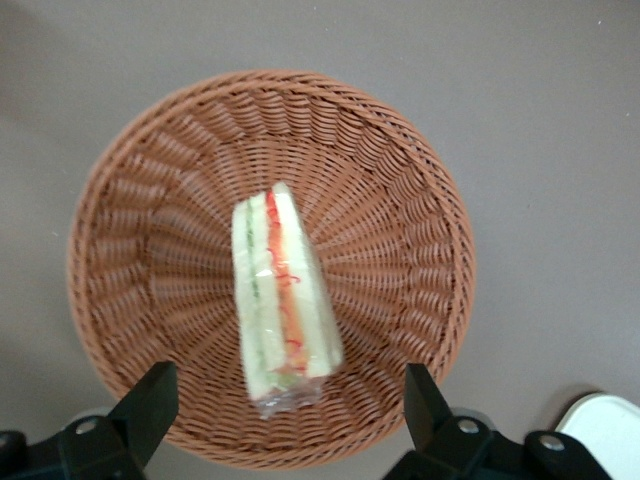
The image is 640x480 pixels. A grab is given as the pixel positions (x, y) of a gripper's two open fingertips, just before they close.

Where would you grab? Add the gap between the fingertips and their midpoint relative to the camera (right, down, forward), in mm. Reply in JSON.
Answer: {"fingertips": [[219, 338], [347, 303]], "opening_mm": 82, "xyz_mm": [-24, 47, 238]}

